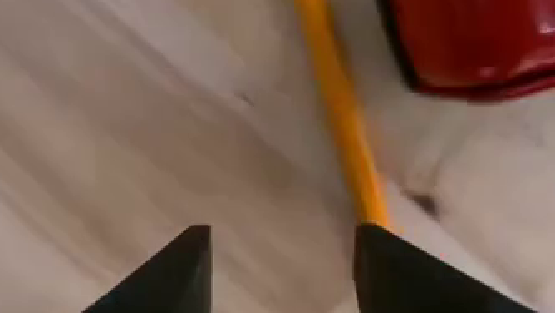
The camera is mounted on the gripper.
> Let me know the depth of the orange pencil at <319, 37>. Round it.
6 in.
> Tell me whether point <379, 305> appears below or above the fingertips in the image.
Below.
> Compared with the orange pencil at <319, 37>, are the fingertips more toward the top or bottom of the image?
Bottom.
